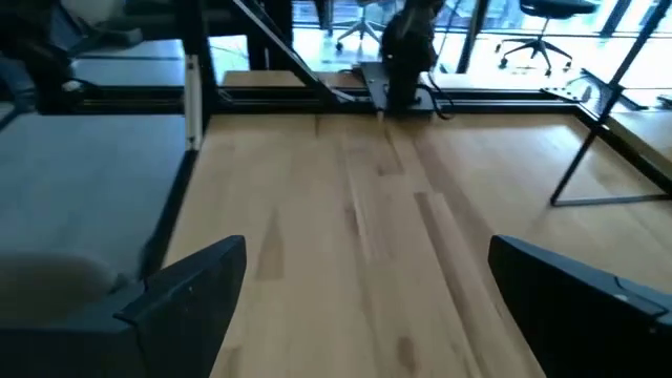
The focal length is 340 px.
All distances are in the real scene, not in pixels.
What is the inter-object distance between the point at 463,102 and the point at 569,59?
3.40 meters

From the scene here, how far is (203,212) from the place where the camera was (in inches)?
17.45

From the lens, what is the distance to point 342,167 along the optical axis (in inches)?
21.00

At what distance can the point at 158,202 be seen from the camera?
47.5cm

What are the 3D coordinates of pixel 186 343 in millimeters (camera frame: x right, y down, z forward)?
(-34, 33, 72)

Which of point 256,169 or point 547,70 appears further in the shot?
point 547,70

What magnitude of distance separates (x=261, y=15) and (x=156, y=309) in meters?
0.62

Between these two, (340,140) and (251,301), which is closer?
(251,301)

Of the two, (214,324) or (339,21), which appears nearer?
(214,324)

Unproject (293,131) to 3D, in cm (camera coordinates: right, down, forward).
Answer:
(-8.7, -10.4, 59.8)

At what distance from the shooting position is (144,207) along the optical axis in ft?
1.57

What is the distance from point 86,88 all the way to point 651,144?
84.5 centimetres

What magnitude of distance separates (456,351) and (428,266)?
0.10 meters

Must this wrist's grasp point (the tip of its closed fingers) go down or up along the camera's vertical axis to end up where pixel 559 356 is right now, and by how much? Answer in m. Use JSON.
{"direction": "down", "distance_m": 0.020}

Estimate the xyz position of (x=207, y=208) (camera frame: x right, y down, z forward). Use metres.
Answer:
(-0.180, 0.024, 0.450)

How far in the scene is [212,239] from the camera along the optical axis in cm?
41.2

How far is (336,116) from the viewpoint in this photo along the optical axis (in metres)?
0.65

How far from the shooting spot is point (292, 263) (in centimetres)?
39.5

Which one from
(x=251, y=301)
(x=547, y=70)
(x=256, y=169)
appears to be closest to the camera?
(x=251, y=301)

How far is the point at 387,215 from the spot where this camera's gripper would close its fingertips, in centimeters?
35.6

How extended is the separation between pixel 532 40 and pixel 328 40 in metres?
1.94

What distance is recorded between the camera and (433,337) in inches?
13.32

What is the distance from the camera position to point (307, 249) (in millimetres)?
410

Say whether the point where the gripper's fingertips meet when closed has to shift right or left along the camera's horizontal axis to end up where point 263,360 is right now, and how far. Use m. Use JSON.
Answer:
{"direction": "left", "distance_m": 0.084}

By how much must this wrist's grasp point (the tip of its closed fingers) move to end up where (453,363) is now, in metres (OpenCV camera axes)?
(0.094, 0.146, 0.212)

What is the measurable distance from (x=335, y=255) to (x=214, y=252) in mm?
324

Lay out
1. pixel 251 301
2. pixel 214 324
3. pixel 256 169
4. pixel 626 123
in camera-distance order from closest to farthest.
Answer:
pixel 214 324, pixel 251 301, pixel 626 123, pixel 256 169
